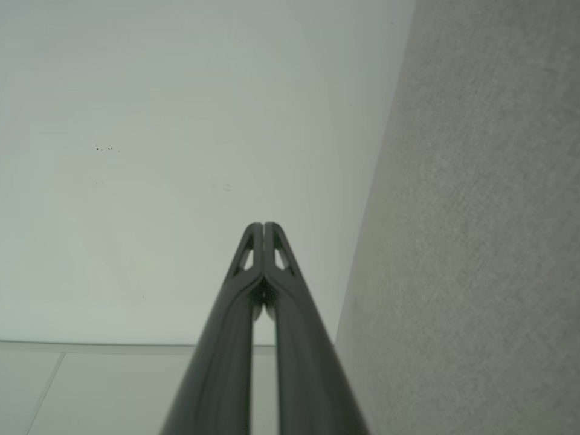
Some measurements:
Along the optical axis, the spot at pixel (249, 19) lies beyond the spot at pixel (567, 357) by 30.9 centimeters.
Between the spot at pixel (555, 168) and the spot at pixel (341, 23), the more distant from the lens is the spot at pixel (341, 23).
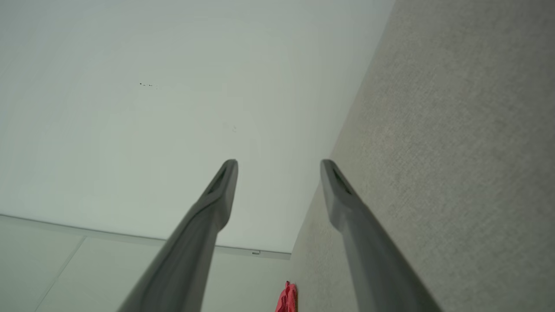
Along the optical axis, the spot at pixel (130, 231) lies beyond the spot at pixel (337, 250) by 64.7 centimeters.
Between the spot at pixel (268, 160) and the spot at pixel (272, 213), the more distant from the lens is the spot at pixel (272, 213).
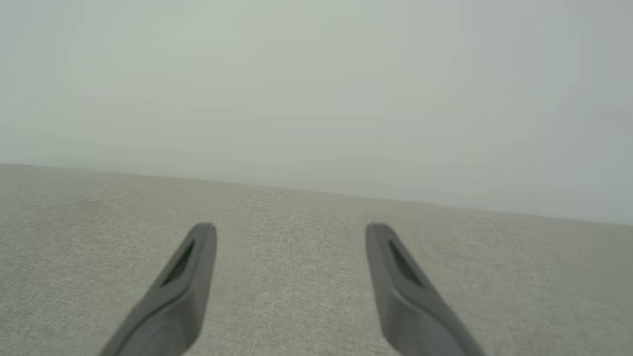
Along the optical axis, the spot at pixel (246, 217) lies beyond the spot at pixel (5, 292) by 11.2 centimeters.
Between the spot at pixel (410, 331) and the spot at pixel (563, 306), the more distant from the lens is the spot at pixel (563, 306).
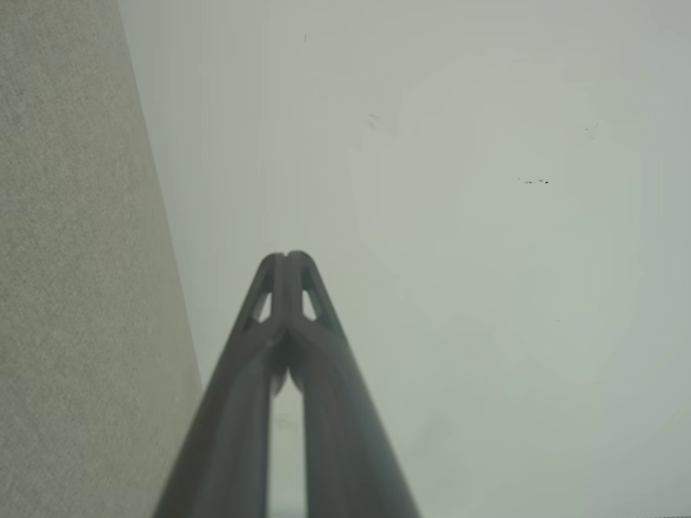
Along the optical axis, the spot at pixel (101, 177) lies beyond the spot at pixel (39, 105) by 6.2 centimeters.
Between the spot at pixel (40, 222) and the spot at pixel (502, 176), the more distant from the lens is the spot at pixel (502, 176).
